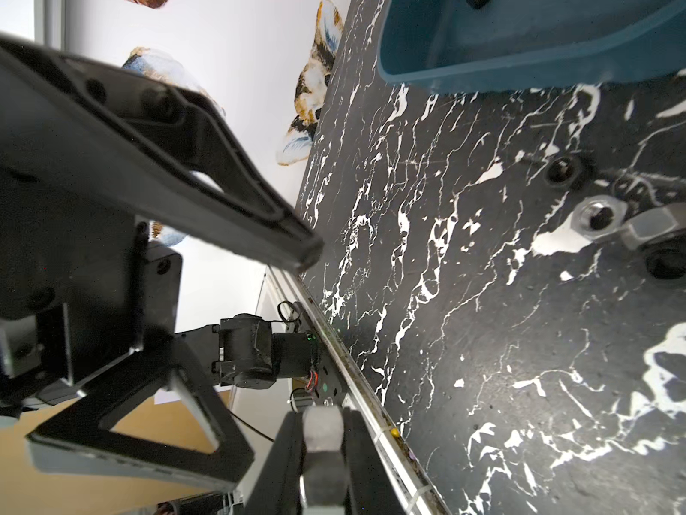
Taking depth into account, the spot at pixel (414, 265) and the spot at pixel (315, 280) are 22.1 cm apart.
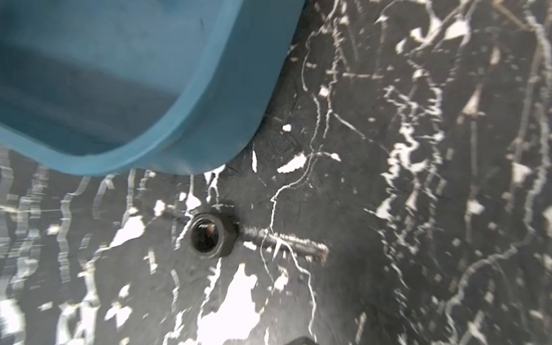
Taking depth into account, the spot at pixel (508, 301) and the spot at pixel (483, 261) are 1.7 cm apart.
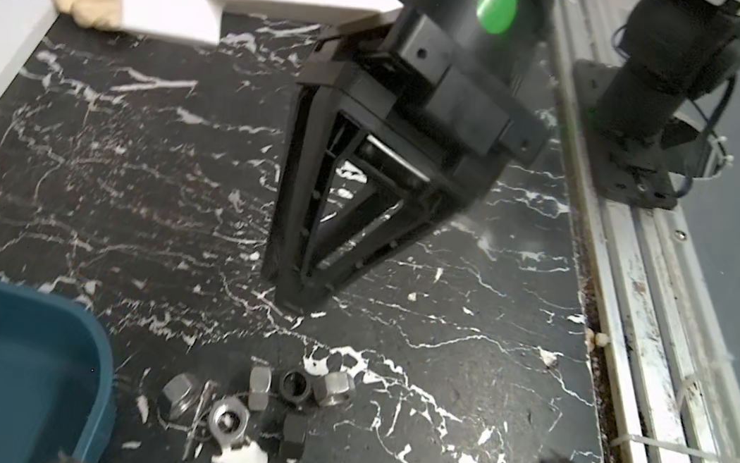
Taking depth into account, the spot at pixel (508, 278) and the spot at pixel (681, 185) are 21.4 cm apart.
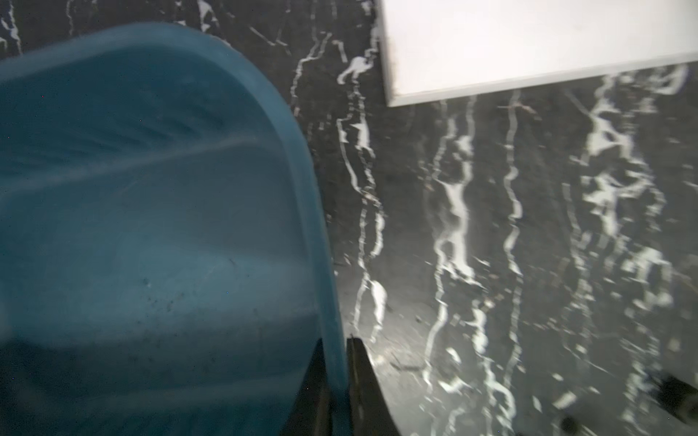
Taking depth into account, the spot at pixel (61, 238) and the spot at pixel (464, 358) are 25.6 cm apart.
